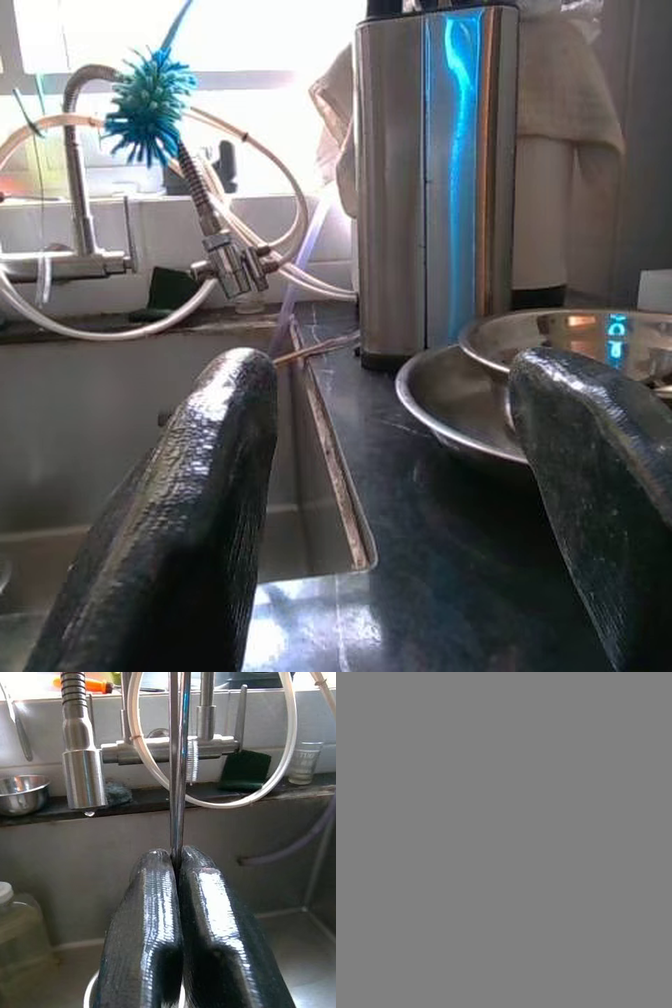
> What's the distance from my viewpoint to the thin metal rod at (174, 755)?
0.083 metres
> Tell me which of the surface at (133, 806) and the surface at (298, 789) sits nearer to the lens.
the surface at (133, 806)
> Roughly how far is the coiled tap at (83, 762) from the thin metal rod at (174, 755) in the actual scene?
0.096 metres
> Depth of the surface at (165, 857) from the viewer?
0.086 metres
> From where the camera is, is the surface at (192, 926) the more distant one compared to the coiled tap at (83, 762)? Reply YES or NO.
NO
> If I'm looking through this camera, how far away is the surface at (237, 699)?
0.376 metres
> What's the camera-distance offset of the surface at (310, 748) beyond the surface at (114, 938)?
0.346 metres
